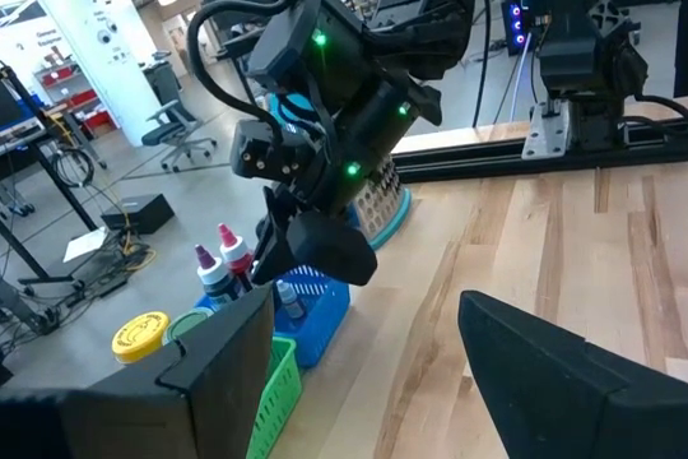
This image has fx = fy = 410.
> What's the sideways correction so the jaws line up with the yellow cap? Round it.
16 centimetres to the left.
> What's the sideways correction so the jaws line up with the small bottle located at <291, 304>? Round it.
5 centimetres to the left.
> Up or down, going by the wrist camera, to point the end effector at the yellow cap?
Down, toward the yellow cap.
> camera to the yellow cap distance pls
Round it.
Somewhere near 33 centimetres.
> Along the approach vector, what's the offset from the TCP to the small bottle located at <291, 304>? Round it.
30 centimetres ahead.
